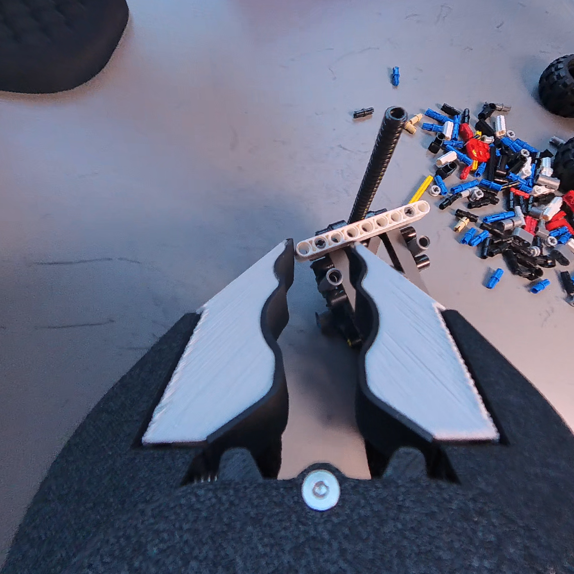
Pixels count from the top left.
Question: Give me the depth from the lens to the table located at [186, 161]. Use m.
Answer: Maybe 0.228 m.

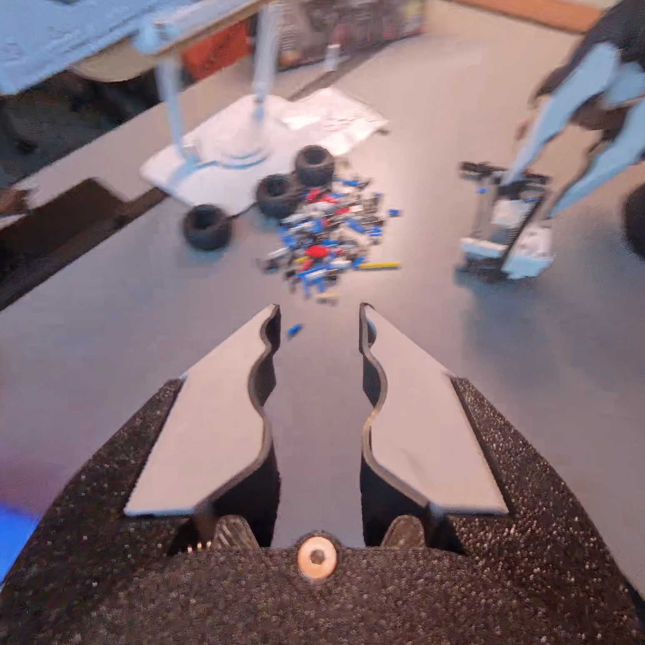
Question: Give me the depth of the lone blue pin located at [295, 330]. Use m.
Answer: Maybe 0.318 m.

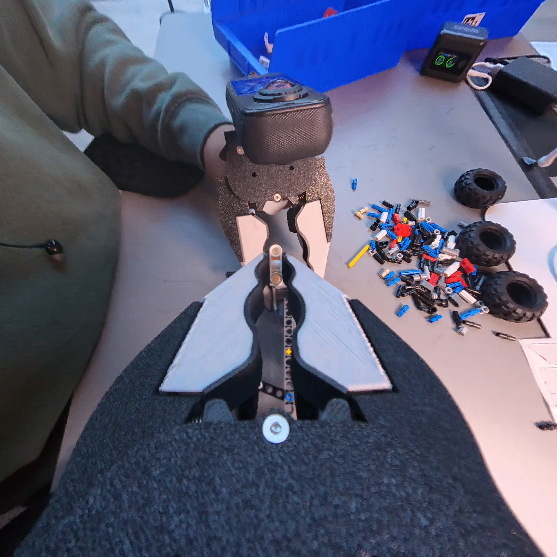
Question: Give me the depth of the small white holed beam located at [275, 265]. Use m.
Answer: Maybe 0.135 m.

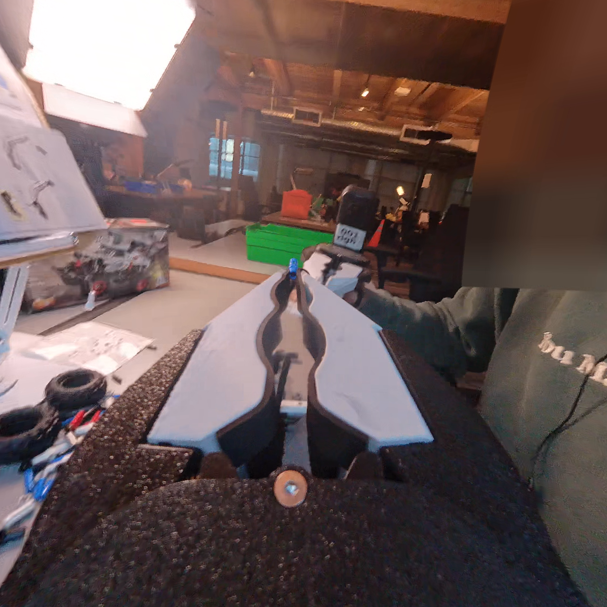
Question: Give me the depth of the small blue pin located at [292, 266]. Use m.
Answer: Maybe 0.142 m.

